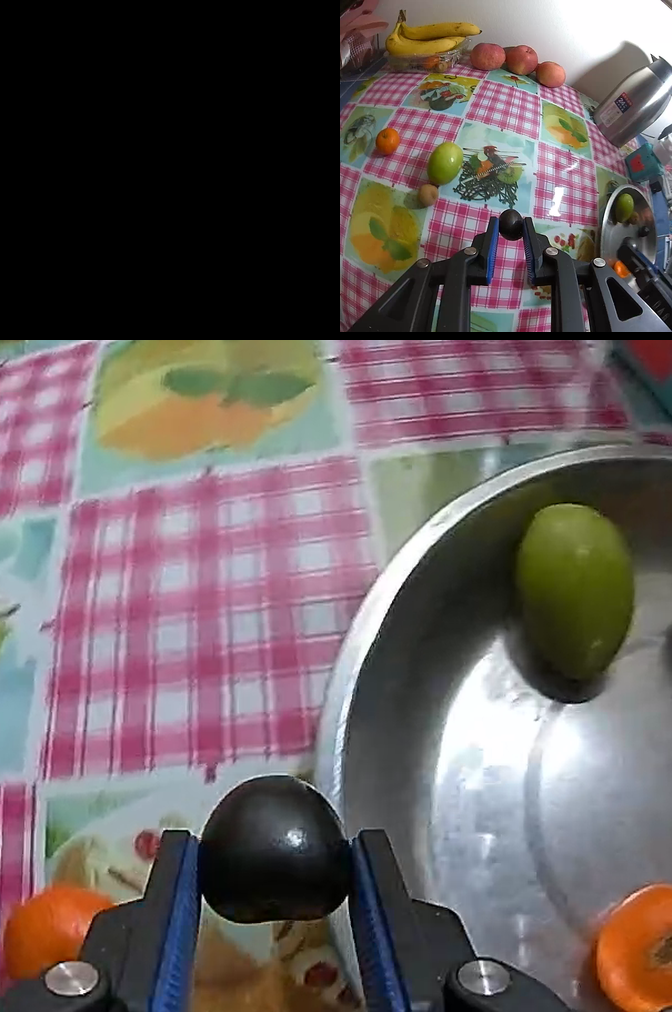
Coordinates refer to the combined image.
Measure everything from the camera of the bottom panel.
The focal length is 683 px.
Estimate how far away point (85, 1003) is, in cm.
7.2
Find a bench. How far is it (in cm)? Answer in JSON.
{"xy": [183, 602], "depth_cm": 24.4}
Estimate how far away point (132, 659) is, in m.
0.24
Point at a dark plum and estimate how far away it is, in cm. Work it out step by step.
Location: (276, 852)
Opposite edges: (199, 853), (347, 844)
Span in the image = √((347 - 199)² + (853 - 844)²) = 148 px
Physical span ≈ 2.6 cm
Distance from the camera = focal length · physical span / span in the image = 683 · 2.6 / 148 = 12.0 cm
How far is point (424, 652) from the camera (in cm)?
20.3
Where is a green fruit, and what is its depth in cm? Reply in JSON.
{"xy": [576, 591], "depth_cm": 18.5}
